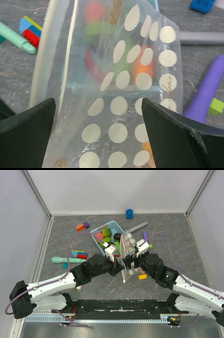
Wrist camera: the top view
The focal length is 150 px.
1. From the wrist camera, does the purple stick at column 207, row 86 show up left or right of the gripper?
Right
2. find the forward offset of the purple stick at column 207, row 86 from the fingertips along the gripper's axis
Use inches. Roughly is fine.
5in
